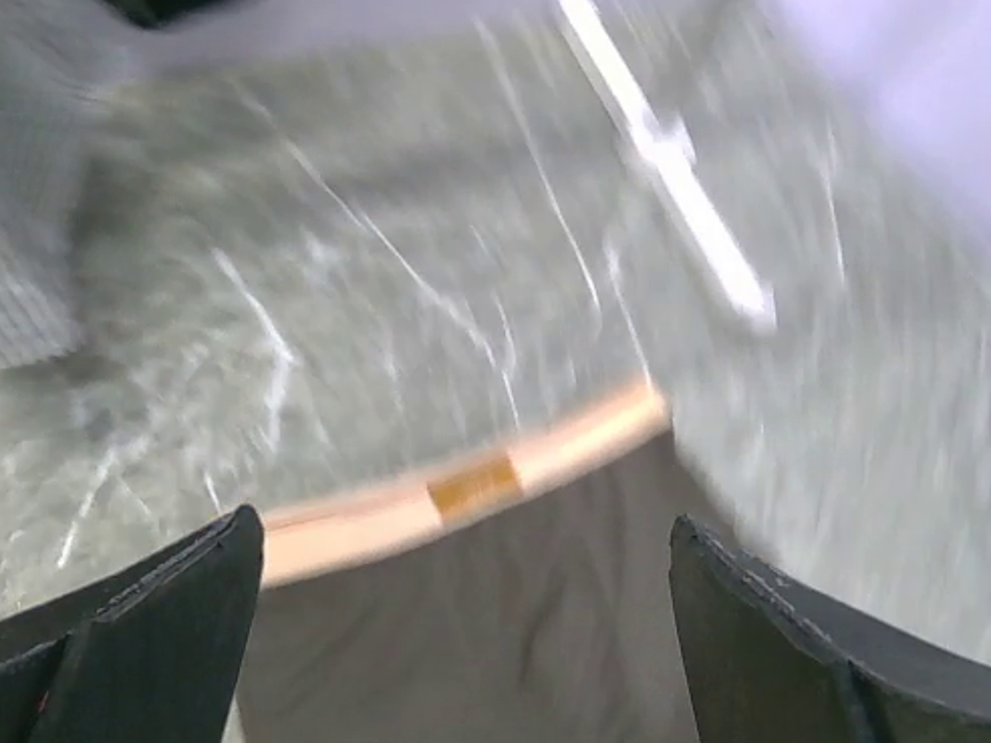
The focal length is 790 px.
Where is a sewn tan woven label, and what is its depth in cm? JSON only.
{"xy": [490, 484], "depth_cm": 49.3}
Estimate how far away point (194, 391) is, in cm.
46.9
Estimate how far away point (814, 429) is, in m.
0.588
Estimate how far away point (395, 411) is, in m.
0.500
